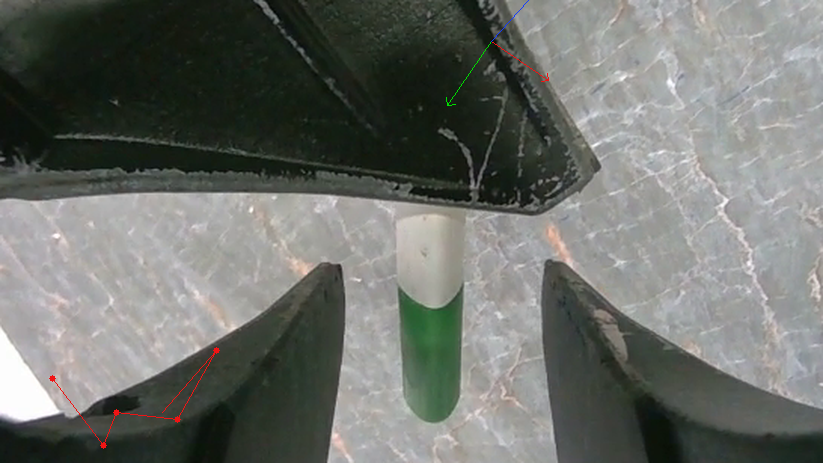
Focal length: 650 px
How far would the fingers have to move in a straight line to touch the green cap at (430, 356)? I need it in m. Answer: About 0.02 metres.
